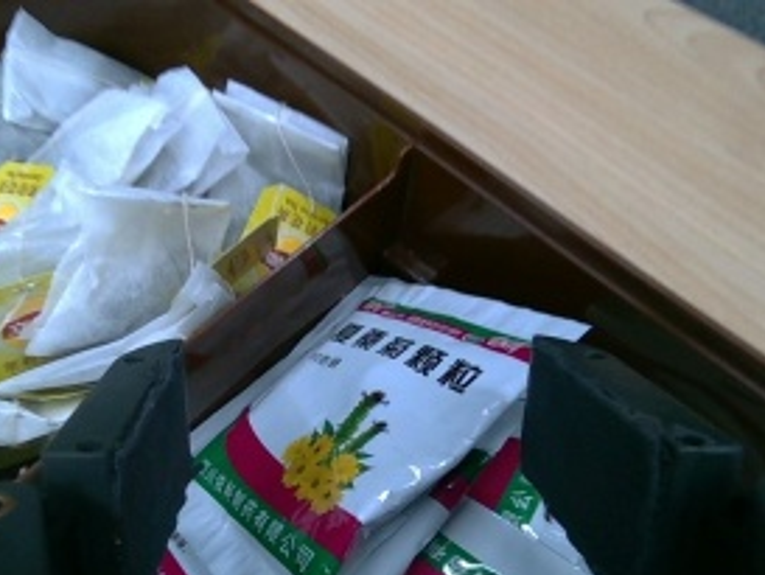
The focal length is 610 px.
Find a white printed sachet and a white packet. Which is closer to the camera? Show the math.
White printed sachet: at (374, 413), depth ~ 12.4 cm
White packet: at (54, 71), depth ~ 17.7 cm
Compare the depths: 12.4 < 17.7
Closer: white printed sachet
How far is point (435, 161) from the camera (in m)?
0.14
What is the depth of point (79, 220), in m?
0.14
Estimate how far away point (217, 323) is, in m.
0.13
